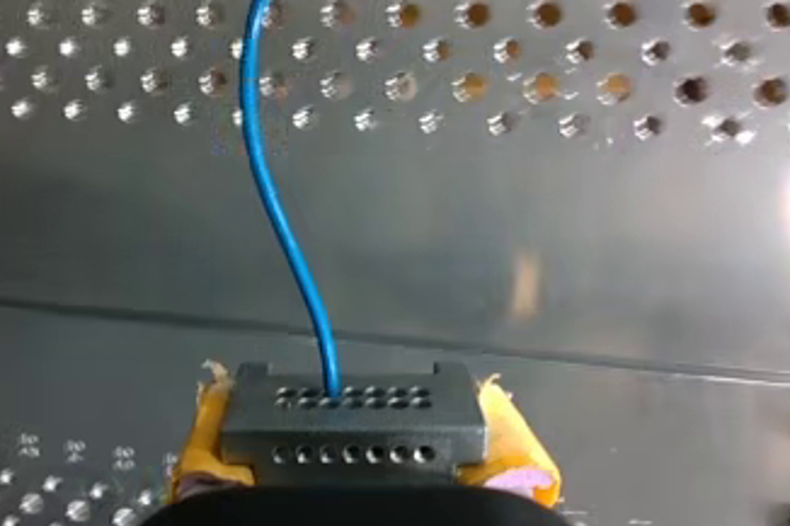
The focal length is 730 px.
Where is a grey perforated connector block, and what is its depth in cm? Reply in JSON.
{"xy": [388, 435], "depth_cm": 11.1}
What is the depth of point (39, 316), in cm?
26.6
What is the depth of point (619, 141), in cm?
20.8
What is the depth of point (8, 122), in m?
0.252
